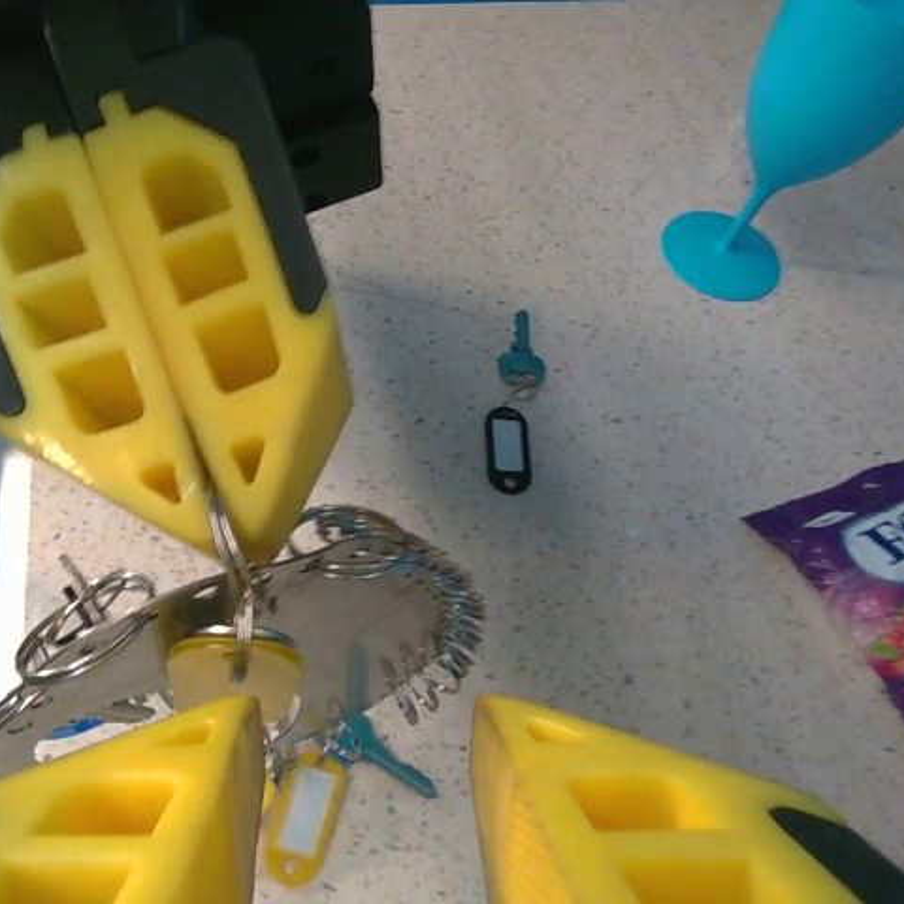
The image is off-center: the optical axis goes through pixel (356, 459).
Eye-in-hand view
hey, could you tell me where the small blue key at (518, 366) is compared to the gripper's fingertips? i'd like x, y, z in metres, with the camera's axes being x right, y down, z forward. 0.086, -0.085, 0.305
